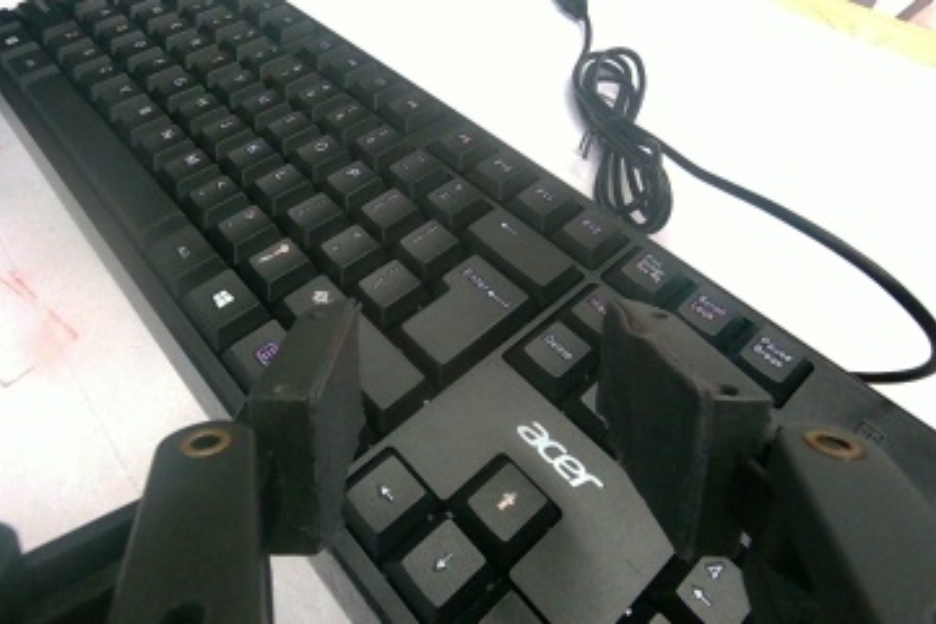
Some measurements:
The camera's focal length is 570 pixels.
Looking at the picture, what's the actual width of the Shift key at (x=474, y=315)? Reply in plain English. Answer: A gripper closing on the Shift key at (x=474, y=315) needs an opening of about 0.019 metres.
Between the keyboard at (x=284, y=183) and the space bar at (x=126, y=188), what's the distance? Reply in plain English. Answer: The straight-line distance between the keyboard at (x=284, y=183) and the space bar at (x=126, y=188) is 0.054 metres.
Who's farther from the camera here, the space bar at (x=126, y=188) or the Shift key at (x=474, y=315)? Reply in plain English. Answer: Comparing the Shift key at (x=474, y=315) and the space bar at (x=126, y=188), the more distant object is the space bar.
